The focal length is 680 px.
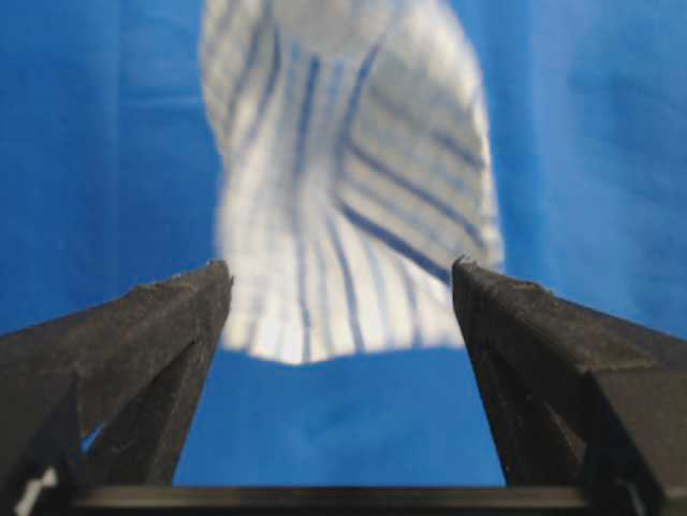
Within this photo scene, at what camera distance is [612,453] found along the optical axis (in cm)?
8.7

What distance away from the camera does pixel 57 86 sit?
1.577 ft

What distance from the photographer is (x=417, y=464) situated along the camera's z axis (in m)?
0.468

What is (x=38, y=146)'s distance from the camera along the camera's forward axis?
1.553 feet

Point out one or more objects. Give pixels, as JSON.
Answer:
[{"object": "towel", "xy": [354, 183]}]

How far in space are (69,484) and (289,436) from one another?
1.301 feet

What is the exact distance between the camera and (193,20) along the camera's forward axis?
1.653 ft

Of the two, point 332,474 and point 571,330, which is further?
point 332,474

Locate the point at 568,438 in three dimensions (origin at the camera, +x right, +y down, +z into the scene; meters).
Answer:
(0.043, 0.034, 0.125)

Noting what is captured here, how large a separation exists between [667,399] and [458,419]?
40.1 cm

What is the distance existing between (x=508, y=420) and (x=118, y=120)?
420 millimetres

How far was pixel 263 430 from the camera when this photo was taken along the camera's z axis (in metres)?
0.475

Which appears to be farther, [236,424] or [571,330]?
[236,424]

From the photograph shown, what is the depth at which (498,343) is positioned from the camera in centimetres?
12.9

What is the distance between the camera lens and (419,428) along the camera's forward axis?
1.555 ft

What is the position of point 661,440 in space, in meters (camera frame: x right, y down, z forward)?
(0.042, 0.024, 0.086)

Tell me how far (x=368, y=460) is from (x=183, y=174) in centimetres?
24.1
